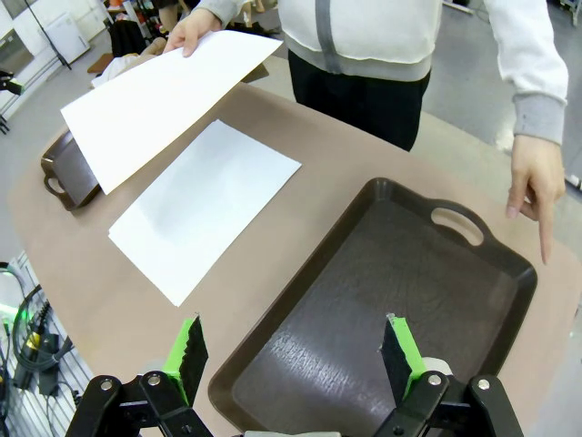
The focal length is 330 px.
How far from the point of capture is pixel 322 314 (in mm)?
410

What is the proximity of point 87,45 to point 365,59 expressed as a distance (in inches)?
151.02

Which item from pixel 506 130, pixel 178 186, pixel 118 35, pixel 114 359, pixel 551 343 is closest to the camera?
pixel 551 343

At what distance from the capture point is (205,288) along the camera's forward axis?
1.496 ft

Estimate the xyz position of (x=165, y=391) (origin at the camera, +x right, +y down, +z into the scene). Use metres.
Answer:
(-0.039, 0.050, 0.086)

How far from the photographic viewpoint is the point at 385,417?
0.338 m

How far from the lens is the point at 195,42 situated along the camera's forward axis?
17.67 inches

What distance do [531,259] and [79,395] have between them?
33.98 inches

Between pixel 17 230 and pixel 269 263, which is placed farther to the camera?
pixel 17 230

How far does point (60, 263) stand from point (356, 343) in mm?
548

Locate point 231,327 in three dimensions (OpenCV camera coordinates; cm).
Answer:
(-8.3, 13.4, 42.4)

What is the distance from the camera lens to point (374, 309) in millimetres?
403

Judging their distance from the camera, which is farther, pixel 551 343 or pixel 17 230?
pixel 17 230

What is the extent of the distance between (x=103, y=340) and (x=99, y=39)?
414.1 cm

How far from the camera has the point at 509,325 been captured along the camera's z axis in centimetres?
35.2

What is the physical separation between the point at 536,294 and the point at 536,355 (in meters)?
0.089

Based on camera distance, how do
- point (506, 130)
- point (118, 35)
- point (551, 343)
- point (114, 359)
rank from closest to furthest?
1. point (551, 343)
2. point (114, 359)
3. point (506, 130)
4. point (118, 35)

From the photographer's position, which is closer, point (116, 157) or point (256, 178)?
point (116, 157)

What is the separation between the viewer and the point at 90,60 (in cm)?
278.7

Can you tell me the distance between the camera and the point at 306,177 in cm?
51.7

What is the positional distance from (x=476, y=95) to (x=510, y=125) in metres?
0.299

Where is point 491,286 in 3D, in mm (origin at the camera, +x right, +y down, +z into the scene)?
(272, 80, 389)

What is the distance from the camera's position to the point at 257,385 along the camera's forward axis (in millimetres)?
378
